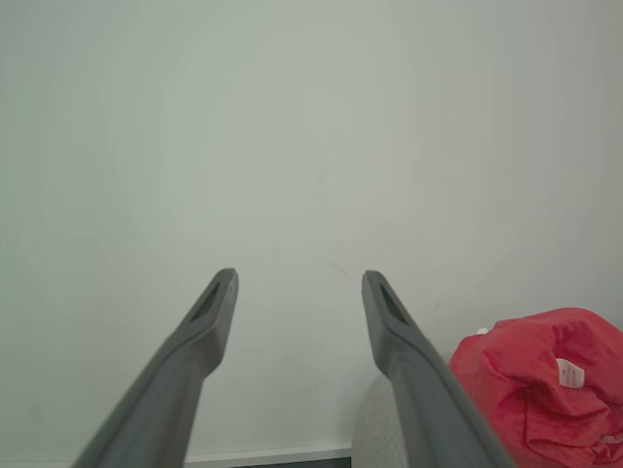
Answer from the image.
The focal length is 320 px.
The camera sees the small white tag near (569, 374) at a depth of 24.9 cm.
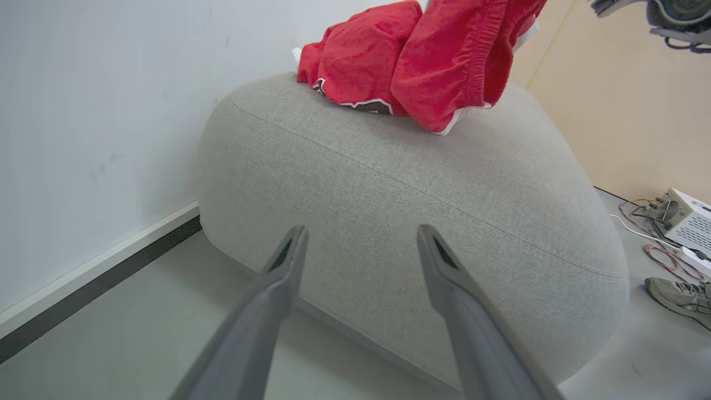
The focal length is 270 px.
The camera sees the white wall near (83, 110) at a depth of 30.1 cm.
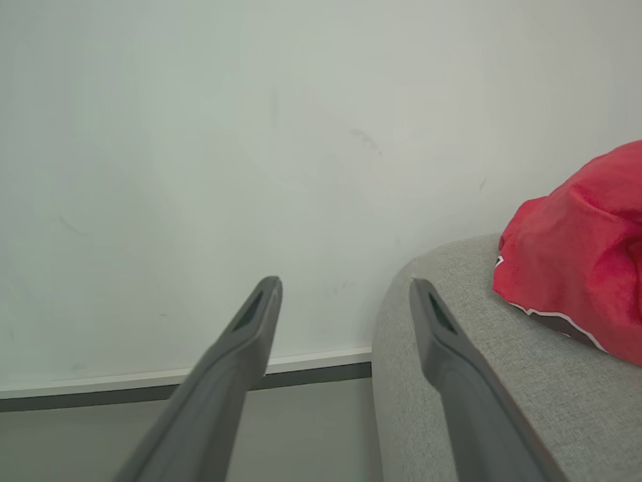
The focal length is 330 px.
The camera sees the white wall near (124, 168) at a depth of 44.9 cm.
